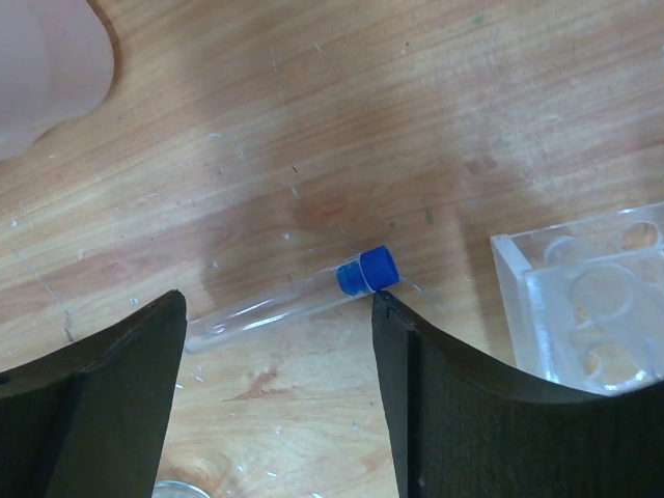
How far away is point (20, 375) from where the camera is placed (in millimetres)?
76

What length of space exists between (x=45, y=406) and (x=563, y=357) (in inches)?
4.49

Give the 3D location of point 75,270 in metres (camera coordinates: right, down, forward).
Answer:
(-0.101, 0.008, 0.168)

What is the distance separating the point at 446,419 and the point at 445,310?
0.246ft

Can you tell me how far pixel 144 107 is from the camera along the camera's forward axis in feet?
0.47

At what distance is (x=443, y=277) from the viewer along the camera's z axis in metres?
0.15

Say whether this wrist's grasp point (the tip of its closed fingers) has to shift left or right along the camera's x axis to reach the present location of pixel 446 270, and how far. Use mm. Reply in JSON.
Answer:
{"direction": "right", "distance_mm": 54}

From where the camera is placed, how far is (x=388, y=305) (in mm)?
131

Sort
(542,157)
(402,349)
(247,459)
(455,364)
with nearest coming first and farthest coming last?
(455,364)
(402,349)
(542,157)
(247,459)

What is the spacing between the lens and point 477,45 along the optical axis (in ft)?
0.41

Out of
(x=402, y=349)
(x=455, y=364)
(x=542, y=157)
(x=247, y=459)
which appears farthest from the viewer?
(x=247, y=459)

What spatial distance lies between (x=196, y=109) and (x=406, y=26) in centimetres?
6.8

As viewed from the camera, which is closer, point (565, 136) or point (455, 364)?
point (455, 364)

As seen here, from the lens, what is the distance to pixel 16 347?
186 mm

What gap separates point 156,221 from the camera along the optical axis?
0.16 metres

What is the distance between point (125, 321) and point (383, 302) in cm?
7.3

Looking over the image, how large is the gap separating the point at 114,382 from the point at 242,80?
0.309 ft

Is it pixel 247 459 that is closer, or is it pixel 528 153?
pixel 528 153

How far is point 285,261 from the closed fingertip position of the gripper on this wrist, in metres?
0.01

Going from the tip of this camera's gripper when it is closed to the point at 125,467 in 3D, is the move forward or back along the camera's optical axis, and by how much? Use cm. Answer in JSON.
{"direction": "back", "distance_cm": 5.5}

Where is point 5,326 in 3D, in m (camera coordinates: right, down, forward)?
(-0.143, 0.034, 0.183)

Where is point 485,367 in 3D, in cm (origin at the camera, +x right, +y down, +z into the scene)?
(2.9, 2.3, 8.7)

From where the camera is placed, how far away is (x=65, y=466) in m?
0.07

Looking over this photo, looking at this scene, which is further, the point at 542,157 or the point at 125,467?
the point at 542,157

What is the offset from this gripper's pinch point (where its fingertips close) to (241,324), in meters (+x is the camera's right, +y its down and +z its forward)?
(-0.016, 0.009, 0.016)

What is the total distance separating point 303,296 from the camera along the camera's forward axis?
0.16 metres

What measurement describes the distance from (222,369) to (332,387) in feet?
0.14
